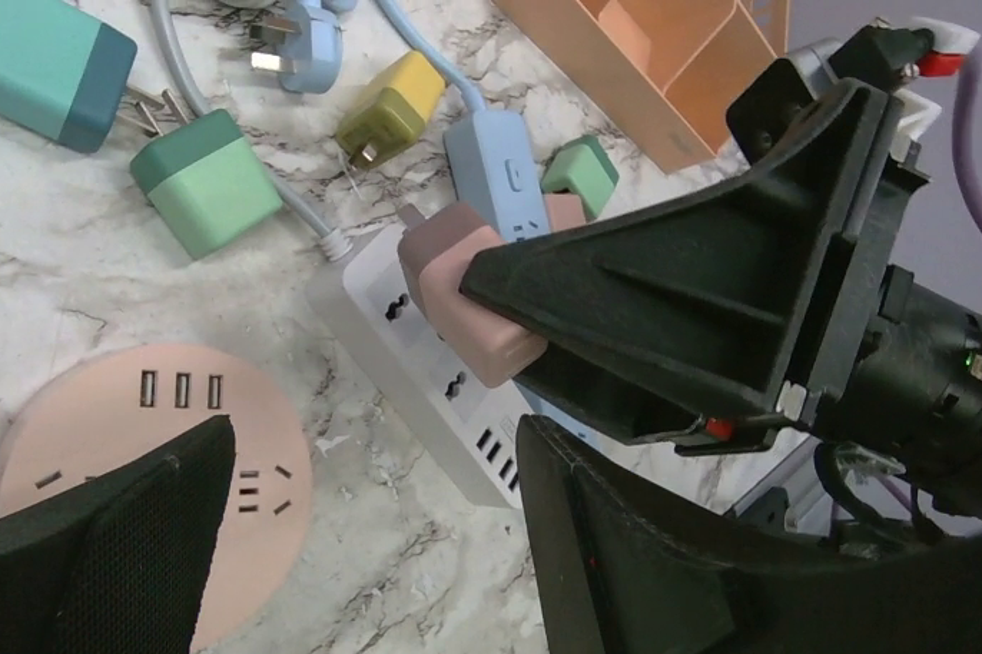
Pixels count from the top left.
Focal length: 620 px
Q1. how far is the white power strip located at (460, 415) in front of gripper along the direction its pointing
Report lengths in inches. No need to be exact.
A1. 3 in

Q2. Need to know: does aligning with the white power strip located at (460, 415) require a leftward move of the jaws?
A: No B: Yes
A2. A

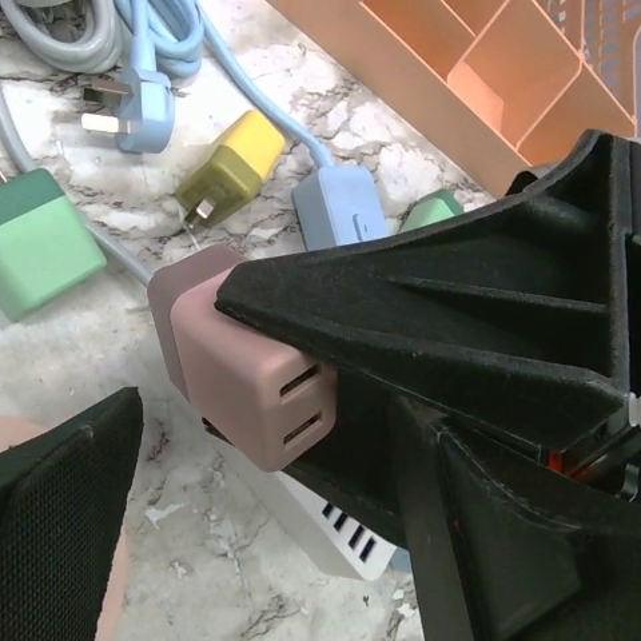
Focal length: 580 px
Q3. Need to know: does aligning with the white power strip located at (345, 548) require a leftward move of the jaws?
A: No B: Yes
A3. A

